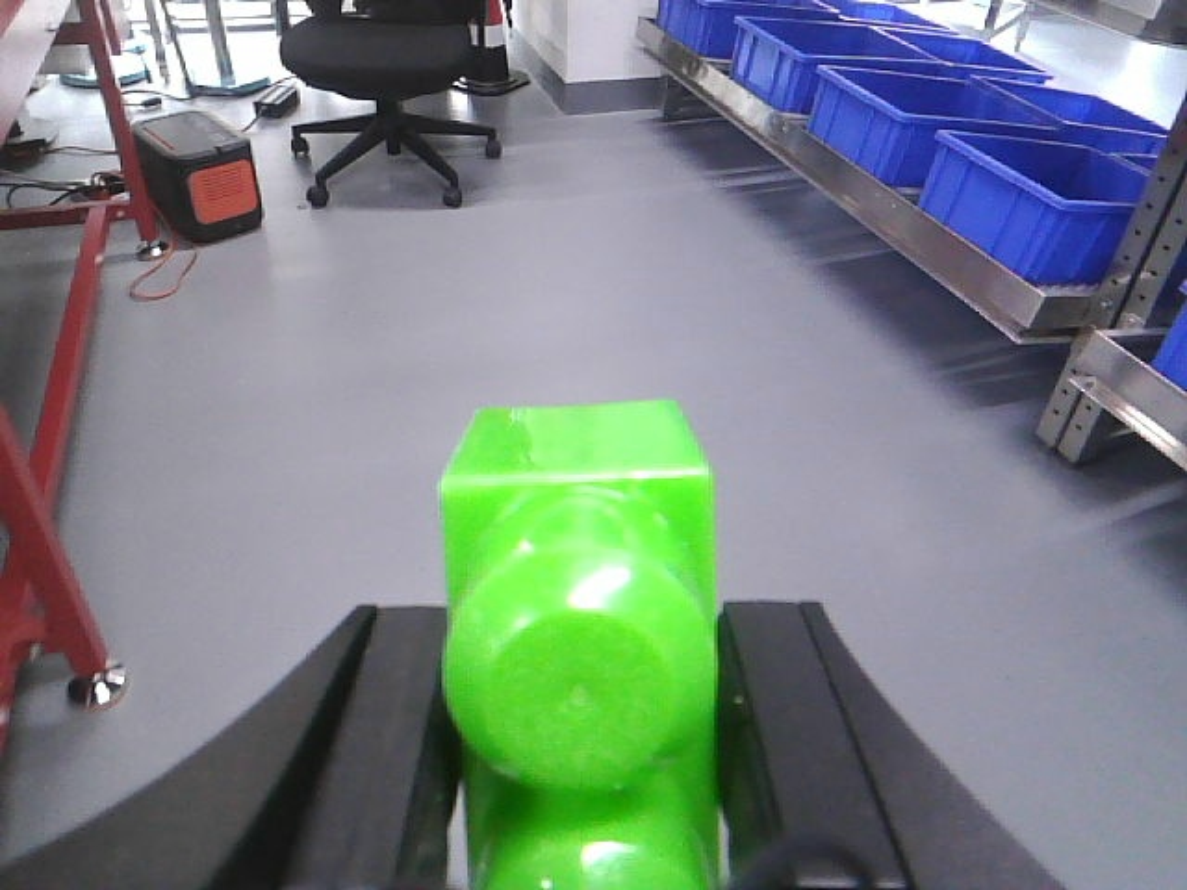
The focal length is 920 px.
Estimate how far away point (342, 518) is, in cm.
158.9
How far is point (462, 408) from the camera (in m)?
1.831
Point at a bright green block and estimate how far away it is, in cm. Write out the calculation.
Location: (577, 538)
Edge pixels: (443, 652), (716, 643)
Apparent span = sqrt((716 - 443)^2 + (652 - 643)^2) = 273 px
Real span: about 2.7 cm
Depth = focal length * real span / apparent span = 920 * 2.7 / 273 = 9.1 cm
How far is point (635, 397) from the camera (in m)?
1.874
